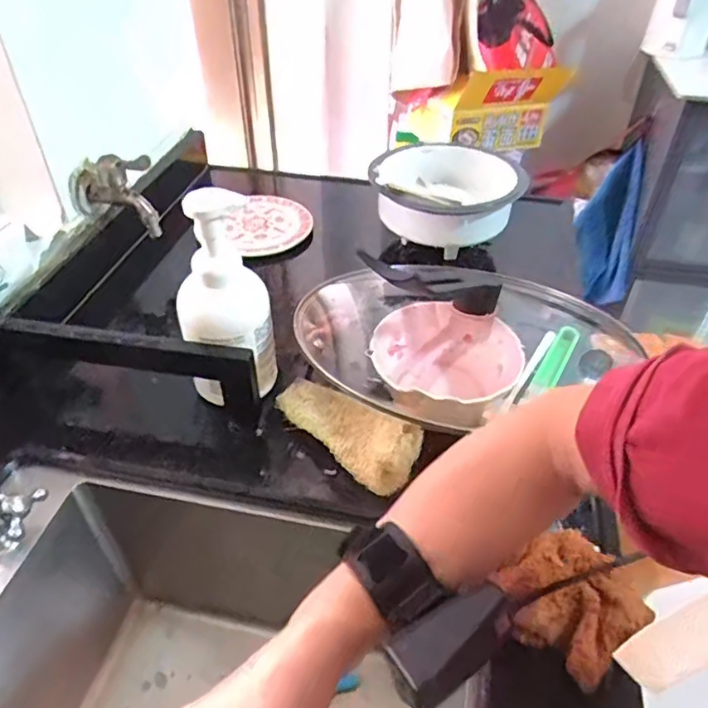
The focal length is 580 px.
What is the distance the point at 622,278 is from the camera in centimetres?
156.0

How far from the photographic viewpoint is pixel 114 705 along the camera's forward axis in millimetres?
572

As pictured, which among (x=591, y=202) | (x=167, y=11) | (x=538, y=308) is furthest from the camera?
(x=167, y=11)

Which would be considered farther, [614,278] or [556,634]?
[614,278]

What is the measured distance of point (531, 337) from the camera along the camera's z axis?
69.2 cm

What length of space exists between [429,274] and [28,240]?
17.73 inches

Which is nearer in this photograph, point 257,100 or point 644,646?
point 644,646

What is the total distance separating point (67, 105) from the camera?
1.719 meters

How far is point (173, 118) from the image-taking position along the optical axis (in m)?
1.785

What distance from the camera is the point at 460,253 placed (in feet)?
2.529

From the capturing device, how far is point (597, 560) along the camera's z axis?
0.427 meters

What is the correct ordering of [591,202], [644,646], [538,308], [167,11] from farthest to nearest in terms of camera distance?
1. [167,11]
2. [591,202]
3. [538,308]
4. [644,646]

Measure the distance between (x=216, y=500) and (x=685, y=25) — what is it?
55.86 inches

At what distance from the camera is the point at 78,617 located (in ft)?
1.978

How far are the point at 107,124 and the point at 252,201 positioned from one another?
1179 mm

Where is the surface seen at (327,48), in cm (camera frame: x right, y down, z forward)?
(-8.2, -92.8, 177.2)

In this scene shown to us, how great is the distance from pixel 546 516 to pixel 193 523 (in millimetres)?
399

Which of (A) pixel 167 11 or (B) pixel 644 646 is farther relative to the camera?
(A) pixel 167 11

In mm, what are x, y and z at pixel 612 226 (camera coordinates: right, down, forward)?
(678, -334, 1532)

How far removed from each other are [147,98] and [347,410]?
155.1cm

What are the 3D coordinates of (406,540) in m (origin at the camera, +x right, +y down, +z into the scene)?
(0.030, 0.104, 0.327)

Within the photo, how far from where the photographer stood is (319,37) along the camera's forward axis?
1.748 meters

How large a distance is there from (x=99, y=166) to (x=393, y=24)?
4.037 ft
